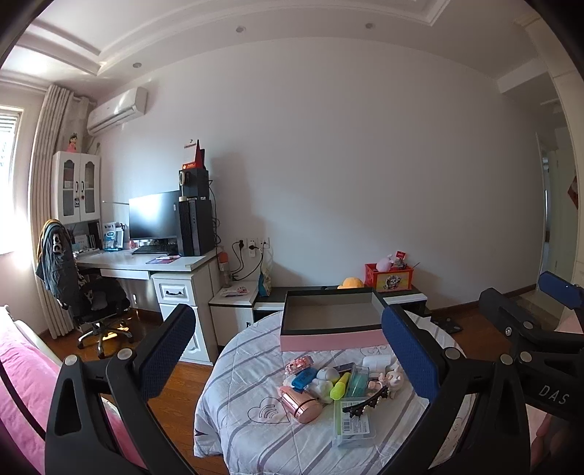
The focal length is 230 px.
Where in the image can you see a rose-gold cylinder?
(301, 404)

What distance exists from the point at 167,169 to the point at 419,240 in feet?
7.252

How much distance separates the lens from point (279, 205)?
1.664 meters

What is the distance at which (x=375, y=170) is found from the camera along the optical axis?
5.218 feet

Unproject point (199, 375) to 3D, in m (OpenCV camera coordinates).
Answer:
(-0.578, 0.885, 1.207)

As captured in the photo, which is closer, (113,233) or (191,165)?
(191,165)

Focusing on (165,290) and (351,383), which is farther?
(165,290)

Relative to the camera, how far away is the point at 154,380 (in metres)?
0.066

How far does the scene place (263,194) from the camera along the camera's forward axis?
165.9cm

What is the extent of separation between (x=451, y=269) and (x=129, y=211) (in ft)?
9.542

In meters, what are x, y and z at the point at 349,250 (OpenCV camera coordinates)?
(0.480, 0.079, 1.677)

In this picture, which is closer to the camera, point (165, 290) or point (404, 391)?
point (404, 391)

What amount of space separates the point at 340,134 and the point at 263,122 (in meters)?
0.606

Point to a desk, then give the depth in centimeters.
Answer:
(131, 261), 133.3 centimeters

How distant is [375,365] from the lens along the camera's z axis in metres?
0.353

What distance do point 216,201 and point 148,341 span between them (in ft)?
5.644

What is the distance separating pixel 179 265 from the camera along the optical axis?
1213 millimetres

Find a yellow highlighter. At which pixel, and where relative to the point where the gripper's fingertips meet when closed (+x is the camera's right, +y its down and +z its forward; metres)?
(339, 386), offset (0.086, 0.202, 0.171)

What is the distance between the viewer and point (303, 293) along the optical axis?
69.9 centimetres

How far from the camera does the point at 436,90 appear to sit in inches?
56.14
